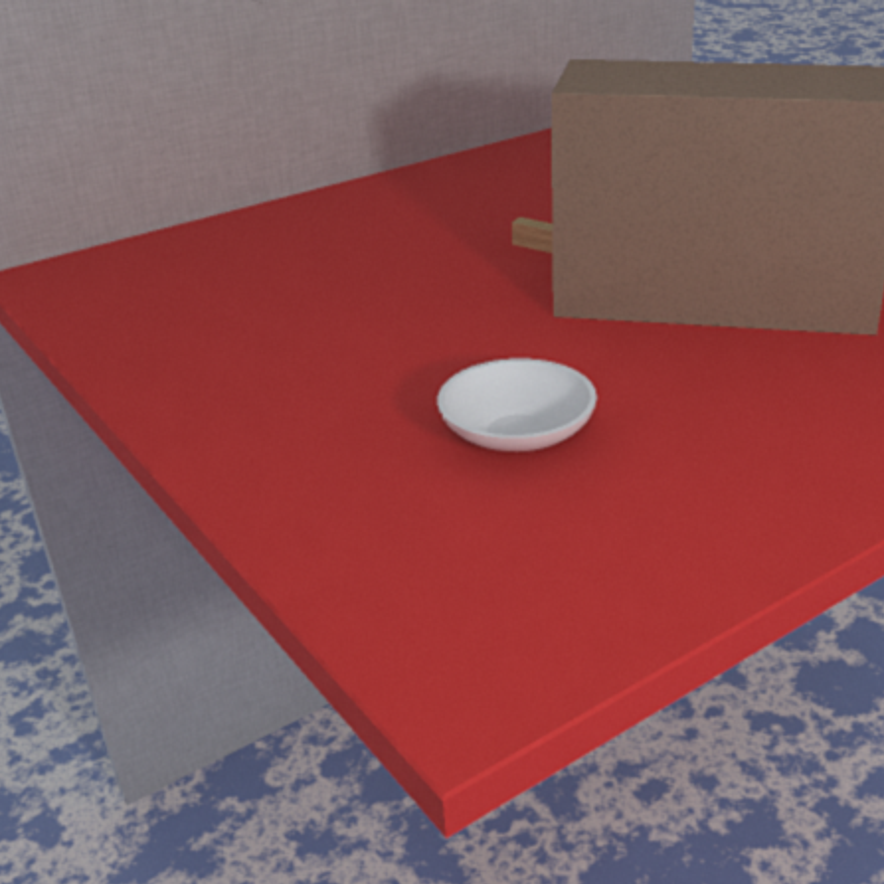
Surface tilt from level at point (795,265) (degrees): 90 deg
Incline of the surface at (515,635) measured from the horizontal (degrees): 0 deg
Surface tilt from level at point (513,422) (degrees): 2 deg
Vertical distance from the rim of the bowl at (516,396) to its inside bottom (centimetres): 2.7 centimetres
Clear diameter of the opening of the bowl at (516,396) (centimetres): 9.8 centimetres
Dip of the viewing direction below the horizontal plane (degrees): 32 deg
